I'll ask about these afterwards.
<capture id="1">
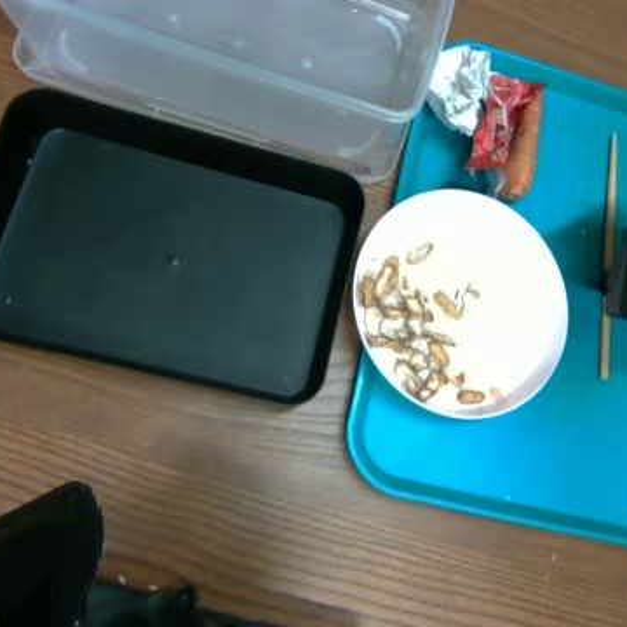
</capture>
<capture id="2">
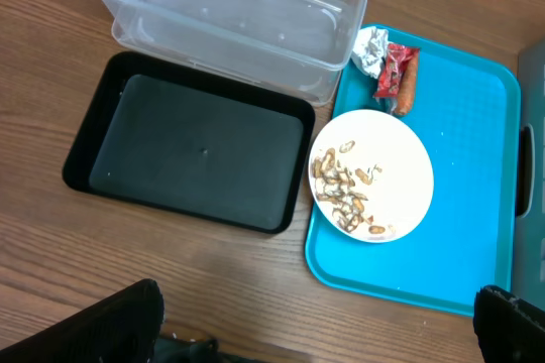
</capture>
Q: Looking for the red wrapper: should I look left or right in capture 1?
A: right
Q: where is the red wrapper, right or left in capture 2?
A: right
